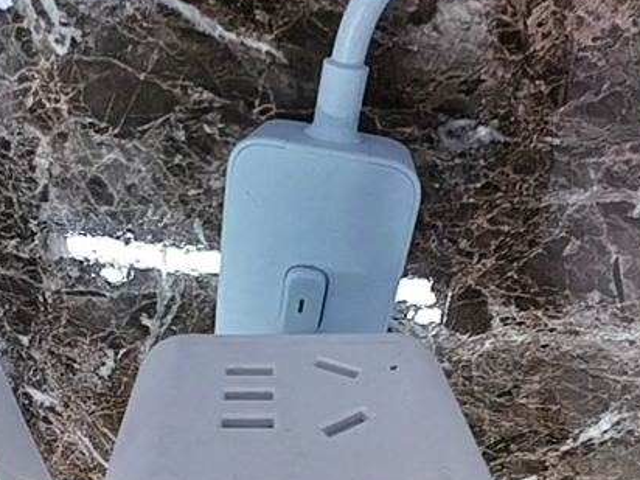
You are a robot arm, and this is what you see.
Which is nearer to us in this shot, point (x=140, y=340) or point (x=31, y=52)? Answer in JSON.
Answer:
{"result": "point (x=31, y=52)"}
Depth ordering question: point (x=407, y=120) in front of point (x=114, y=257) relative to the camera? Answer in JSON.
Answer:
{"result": true}
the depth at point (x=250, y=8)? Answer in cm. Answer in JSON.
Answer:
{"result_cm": 12.6}
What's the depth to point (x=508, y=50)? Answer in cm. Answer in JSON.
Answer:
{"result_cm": 12.3}
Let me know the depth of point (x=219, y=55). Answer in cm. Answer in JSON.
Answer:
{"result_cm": 13.2}
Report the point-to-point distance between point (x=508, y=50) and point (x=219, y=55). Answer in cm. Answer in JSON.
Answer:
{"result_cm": 7.4}
